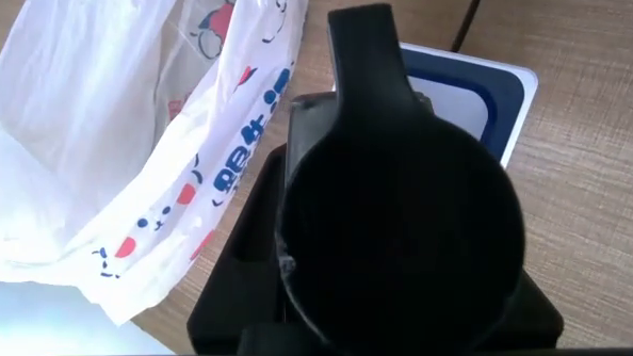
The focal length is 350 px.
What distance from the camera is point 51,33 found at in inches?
10.34

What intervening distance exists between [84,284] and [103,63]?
16.6cm

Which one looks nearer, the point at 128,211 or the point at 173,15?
the point at 128,211

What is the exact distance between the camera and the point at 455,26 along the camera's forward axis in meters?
0.217

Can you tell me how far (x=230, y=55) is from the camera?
163 millimetres

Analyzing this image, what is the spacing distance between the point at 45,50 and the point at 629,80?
38.4 centimetres

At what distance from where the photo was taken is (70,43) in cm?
26.5

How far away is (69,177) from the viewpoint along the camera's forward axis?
0.273 metres

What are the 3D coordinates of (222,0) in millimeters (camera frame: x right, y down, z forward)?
(-73, -138, 269)

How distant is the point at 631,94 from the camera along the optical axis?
183mm

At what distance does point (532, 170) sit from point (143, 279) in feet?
0.826

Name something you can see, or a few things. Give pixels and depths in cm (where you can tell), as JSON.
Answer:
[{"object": "scanner", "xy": [490, 94]}, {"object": "white shopping bag", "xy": [115, 142], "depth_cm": 28.9}]

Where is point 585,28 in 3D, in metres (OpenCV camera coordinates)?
(0.151, -0.084, 0.192)

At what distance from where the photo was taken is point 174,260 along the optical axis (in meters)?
0.241

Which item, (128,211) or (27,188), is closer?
(128,211)

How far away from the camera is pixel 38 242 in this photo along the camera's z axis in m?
0.247

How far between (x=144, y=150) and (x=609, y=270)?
32.3 cm
